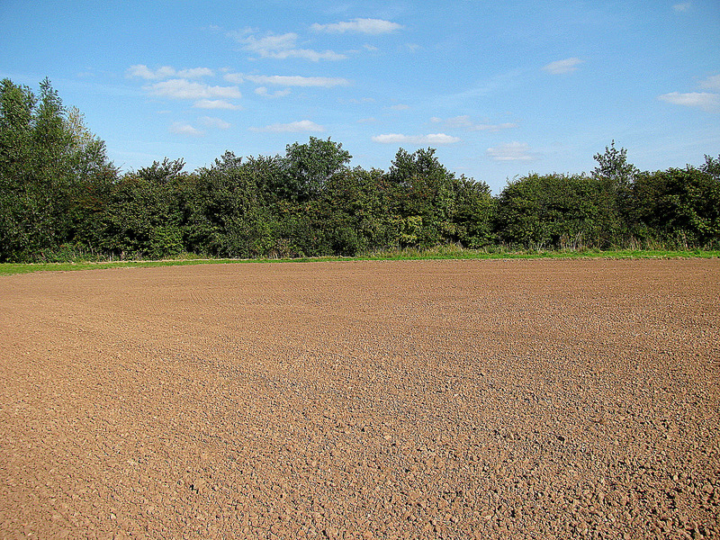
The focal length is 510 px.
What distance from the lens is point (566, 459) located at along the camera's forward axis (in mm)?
3938

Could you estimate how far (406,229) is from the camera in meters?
25.2

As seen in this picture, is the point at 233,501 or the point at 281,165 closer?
the point at 233,501

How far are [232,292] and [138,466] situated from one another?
924cm

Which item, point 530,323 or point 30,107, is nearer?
point 530,323

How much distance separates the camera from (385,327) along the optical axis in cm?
860

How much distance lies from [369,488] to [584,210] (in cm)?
2234

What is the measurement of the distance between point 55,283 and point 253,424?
14430 millimetres

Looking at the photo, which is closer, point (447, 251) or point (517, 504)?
point (517, 504)

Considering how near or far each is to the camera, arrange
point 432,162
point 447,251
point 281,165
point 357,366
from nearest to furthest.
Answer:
point 357,366 < point 447,251 < point 281,165 < point 432,162

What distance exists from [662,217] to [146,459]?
2420 centimetres

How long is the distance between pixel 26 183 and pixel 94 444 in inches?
1067

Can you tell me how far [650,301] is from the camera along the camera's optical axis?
10.1m

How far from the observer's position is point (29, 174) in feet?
86.6

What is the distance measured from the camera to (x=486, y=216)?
2462cm

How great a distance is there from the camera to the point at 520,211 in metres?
23.8

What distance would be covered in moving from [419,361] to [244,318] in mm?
4305

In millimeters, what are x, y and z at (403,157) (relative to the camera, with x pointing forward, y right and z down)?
(36031, 3073, -7952)

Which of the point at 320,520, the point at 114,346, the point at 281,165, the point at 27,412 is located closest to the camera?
the point at 320,520

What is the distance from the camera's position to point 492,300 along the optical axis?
35.9 feet

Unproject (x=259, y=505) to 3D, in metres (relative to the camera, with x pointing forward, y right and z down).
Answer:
(3.49, -0.68, 1.60)

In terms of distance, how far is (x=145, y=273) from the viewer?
763 inches

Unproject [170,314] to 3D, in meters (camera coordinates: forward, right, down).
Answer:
(10.23, -3.79, 0.89)
